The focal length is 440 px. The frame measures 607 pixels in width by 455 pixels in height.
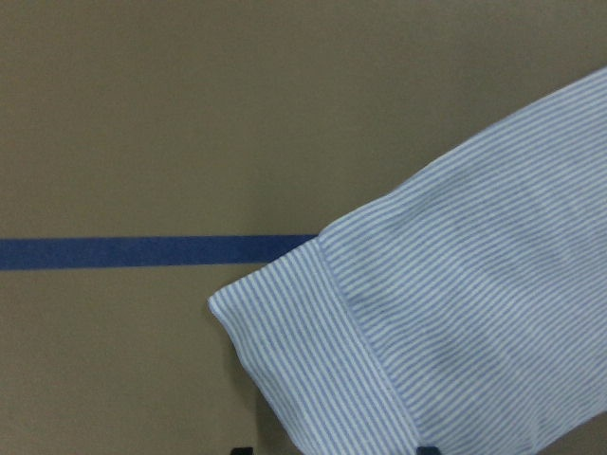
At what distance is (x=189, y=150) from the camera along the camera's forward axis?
5.73 inches

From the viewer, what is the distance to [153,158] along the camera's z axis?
0.143 metres

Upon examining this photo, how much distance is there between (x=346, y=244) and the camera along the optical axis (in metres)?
0.157

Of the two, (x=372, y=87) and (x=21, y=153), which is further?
(x=372, y=87)

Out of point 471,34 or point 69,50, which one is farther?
point 471,34

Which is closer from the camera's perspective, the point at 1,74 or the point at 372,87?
the point at 1,74

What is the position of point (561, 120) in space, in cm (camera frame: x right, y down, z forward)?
(10.3, -4.4, 17.6)

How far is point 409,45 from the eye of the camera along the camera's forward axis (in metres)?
0.161

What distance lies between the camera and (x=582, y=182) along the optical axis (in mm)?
179

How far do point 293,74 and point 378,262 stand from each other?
7.2cm

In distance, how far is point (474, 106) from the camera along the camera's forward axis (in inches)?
6.67

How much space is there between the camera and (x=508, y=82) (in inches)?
6.79

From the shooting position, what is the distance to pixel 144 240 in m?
0.144

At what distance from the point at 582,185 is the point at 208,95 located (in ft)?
0.496

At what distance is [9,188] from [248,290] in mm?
80

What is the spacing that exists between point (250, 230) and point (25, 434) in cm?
9.7

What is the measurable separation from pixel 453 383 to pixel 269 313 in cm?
7.5

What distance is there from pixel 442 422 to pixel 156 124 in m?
0.146

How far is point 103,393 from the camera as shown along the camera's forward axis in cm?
14.5

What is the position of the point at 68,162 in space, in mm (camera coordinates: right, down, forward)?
(-73, -21, 137)

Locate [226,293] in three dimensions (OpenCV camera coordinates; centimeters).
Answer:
(-2.6, 2.1, 14.9)
